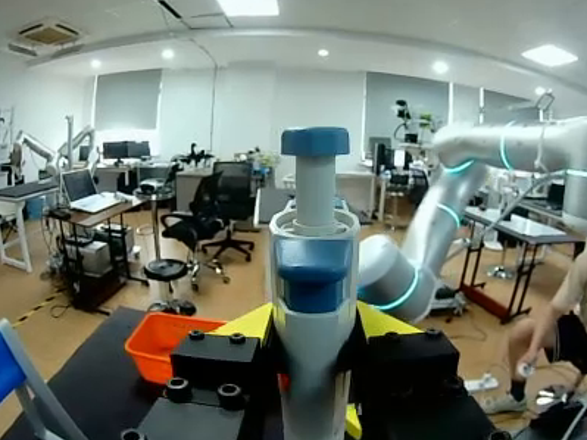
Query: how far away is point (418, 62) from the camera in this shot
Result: About 154.6 in
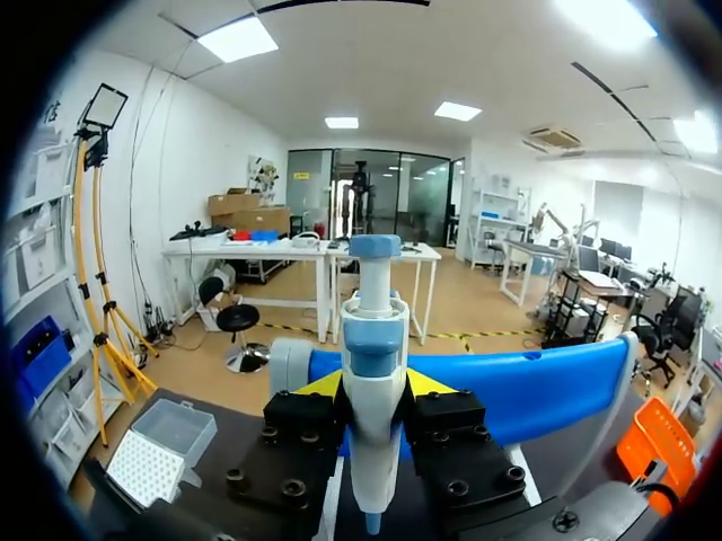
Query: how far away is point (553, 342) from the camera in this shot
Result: About 68.8 in
